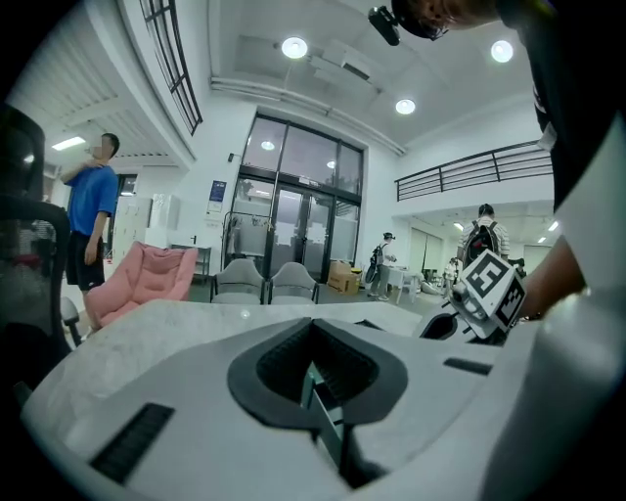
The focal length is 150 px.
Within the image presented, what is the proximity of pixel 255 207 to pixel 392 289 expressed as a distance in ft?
13.841

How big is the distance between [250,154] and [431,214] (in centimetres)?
546.2

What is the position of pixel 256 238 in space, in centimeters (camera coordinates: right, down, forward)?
(-130.8, -21.2, 338.7)

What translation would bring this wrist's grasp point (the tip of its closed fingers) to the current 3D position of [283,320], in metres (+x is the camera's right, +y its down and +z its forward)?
(-0.111, 0.209, 0.383)

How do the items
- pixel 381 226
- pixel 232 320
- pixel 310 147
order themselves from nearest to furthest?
pixel 232 320 → pixel 310 147 → pixel 381 226

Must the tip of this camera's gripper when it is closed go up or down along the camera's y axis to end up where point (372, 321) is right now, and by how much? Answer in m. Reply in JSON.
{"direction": "down", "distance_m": 0.262}

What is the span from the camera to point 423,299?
3.813m

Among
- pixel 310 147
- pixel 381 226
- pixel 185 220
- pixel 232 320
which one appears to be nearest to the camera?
pixel 232 320

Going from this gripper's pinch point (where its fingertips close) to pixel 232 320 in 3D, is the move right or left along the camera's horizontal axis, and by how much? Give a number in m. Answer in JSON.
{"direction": "left", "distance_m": 0.271}

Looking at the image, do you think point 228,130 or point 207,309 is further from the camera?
point 228,130

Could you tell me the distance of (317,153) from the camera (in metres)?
3.990

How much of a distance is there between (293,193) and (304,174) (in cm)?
64.5

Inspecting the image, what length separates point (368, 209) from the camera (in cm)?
432.2

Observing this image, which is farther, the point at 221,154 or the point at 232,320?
the point at 221,154

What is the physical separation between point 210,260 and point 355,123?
18.050 ft

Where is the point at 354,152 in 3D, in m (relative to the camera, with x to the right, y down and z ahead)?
(1.494, -3.333, 4.560)

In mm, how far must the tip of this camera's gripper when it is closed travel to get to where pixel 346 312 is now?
600

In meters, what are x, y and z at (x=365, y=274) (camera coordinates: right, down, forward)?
(1.618, 0.829, 4.294)

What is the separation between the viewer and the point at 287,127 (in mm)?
3547

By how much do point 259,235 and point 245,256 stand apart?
24.20 inches

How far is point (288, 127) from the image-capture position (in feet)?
11.683

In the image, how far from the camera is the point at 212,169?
8.723ft

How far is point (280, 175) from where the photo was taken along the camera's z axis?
11.604ft

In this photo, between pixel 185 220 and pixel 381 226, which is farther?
pixel 381 226

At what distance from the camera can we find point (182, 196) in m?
2.449

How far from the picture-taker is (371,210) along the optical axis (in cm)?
436.6

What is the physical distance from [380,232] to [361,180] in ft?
6.123
